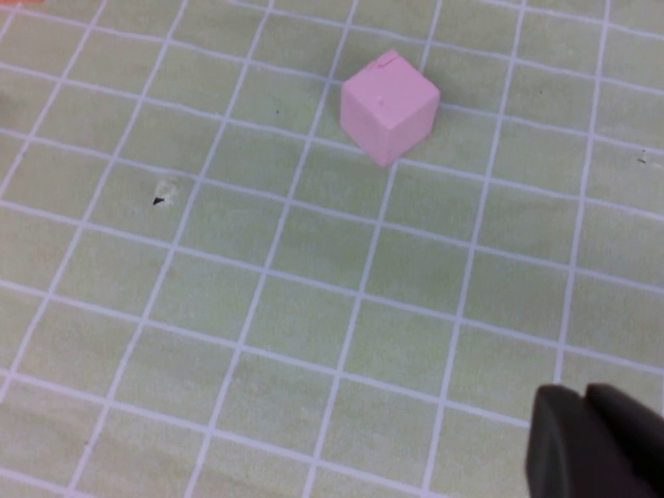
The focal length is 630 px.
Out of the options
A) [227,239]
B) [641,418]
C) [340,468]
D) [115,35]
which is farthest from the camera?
[115,35]

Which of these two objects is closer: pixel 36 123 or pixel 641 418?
pixel 641 418

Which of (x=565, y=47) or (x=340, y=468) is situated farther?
(x=565, y=47)

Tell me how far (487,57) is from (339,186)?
0.120 m

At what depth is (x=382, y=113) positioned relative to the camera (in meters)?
0.309

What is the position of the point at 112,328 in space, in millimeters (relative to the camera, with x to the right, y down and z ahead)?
(-104, 32, 304)

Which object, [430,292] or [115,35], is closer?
[430,292]

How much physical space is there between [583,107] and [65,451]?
0.318 metres

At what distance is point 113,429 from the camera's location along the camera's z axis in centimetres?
28.7

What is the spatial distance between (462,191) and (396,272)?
0.193ft

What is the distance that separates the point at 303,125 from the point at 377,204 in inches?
2.47

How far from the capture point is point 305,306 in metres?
0.309

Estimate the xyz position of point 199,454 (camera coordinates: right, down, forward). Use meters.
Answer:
(-0.058, 0.086, 0.283)

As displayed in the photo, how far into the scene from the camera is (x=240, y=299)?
0.310 meters

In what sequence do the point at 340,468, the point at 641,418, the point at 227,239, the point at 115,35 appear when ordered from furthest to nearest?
the point at 115,35 > the point at 227,239 > the point at 340,468 > the point at 641,418

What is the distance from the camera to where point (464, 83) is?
359 millimetres

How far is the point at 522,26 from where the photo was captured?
375 millimetres

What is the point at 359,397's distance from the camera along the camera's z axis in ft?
0.962

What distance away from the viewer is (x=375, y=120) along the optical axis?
0.311 m

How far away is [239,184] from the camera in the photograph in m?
0.333

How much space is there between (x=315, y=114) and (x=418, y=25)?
0.087m

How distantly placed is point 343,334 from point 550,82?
19.0 cm

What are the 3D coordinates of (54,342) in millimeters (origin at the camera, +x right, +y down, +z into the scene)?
(-131, 38, 301)
